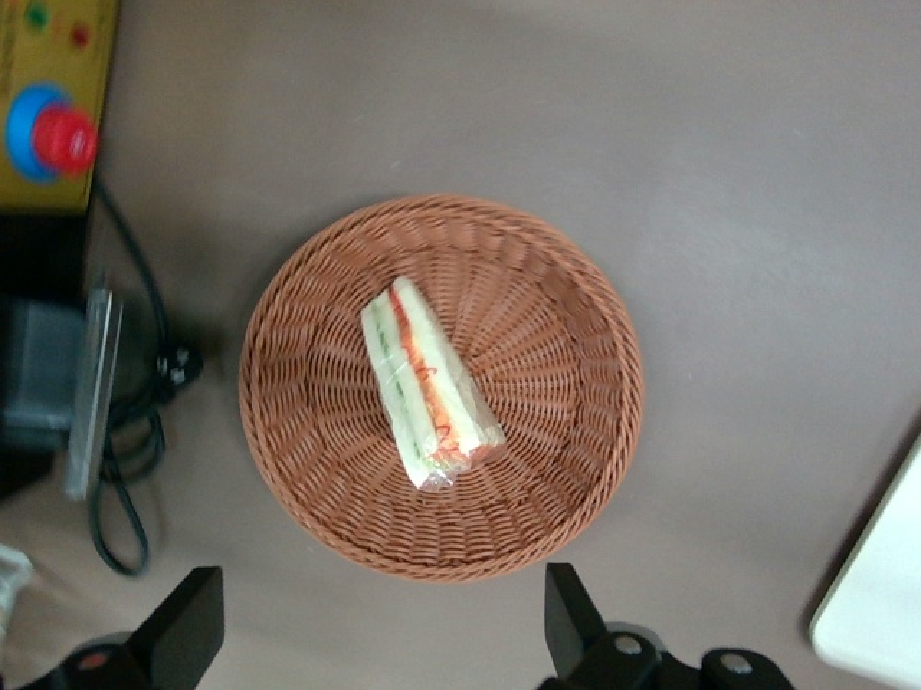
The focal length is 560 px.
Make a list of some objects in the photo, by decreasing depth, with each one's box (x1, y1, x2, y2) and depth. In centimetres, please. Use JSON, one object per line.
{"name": "brown wicker basket", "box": [239, 196, 643, 582], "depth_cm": 43.6}
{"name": "clear plastic object", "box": [361, 277, 505, 490], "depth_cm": 34.3}

